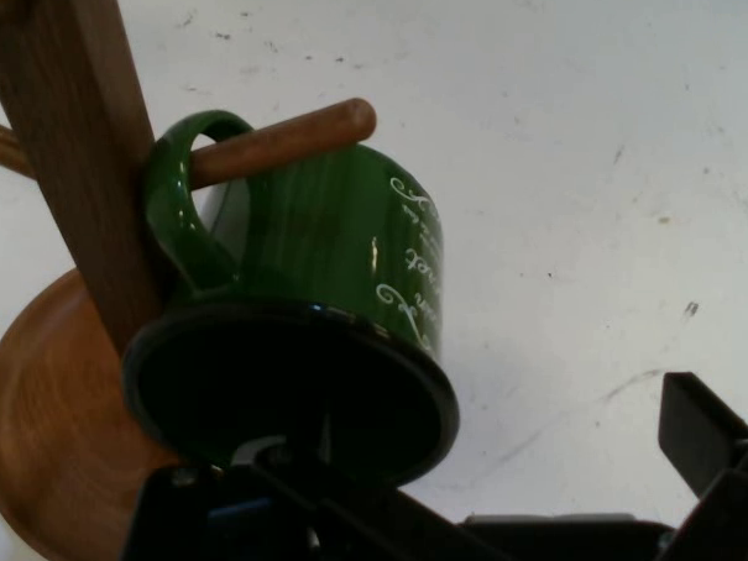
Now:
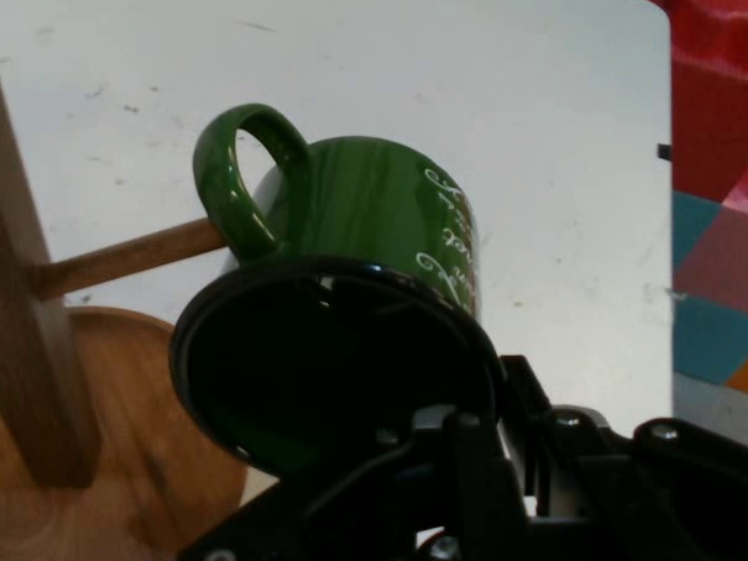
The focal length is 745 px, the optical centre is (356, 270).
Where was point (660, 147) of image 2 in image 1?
out of view
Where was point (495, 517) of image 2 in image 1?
on the gripper
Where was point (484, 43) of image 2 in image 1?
out of view
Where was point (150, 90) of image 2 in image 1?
[241, 16]
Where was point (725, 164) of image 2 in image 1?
out of view
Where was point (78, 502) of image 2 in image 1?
hidden
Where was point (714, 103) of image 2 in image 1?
out of view
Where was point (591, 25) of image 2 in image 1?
out of view
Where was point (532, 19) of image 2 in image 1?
out of view
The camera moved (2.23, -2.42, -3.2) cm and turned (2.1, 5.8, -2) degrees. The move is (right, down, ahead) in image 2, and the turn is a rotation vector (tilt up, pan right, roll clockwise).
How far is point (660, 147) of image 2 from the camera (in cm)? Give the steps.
In image 1: out of view, so can't triangulate
Depth by eye ≈ 49.9 cm
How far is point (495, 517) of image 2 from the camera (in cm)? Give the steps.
In image 1: it moves with the camera, so can't triangulate
Depth by eye ≈ 10.4 cm
